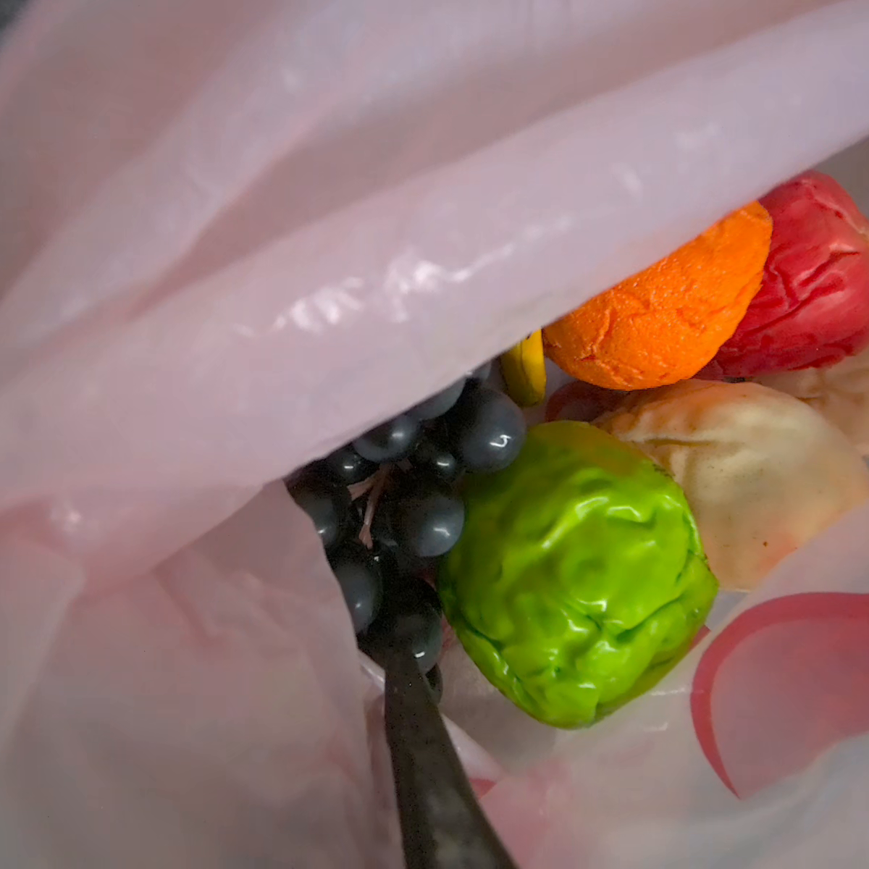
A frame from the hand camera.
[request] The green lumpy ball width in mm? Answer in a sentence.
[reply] Measured across, the green lumpy ball comes to 62 mm.
